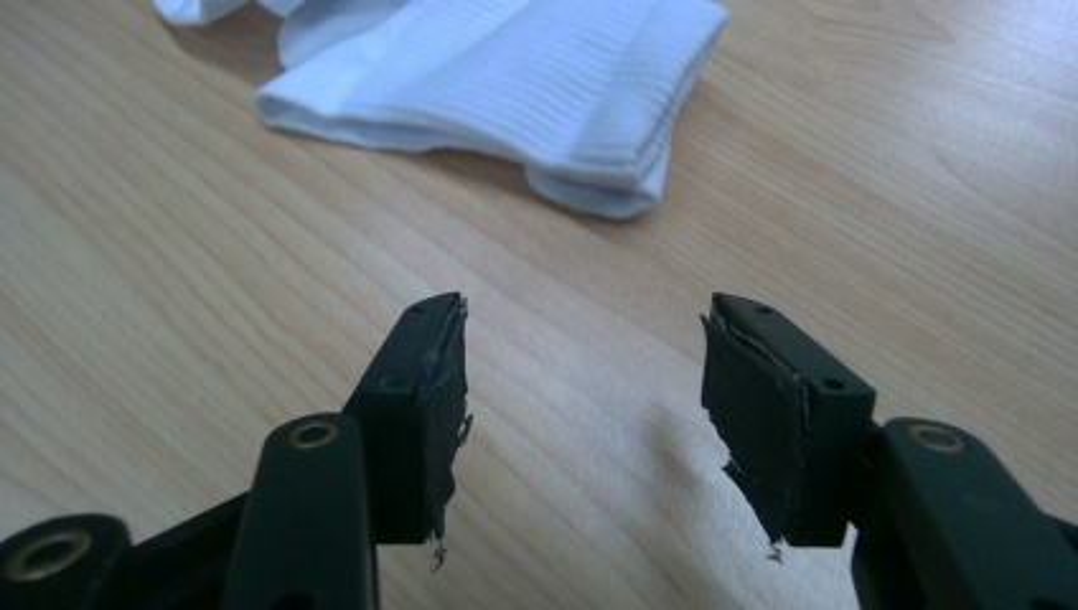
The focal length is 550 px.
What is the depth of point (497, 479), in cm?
13.2
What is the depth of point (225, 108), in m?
0.192
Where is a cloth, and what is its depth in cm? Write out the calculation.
Location: (545, 82)
Opposite edges: (258, 109), (680, 109)
Size in the image = 680 − 258 = 422 px
True size ≈ 13.5 cm
Distance = focal length × true size ÷ size in the image = 550 × 13.5 ÷ 422 = 17.6 cm
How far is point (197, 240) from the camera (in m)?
0.169
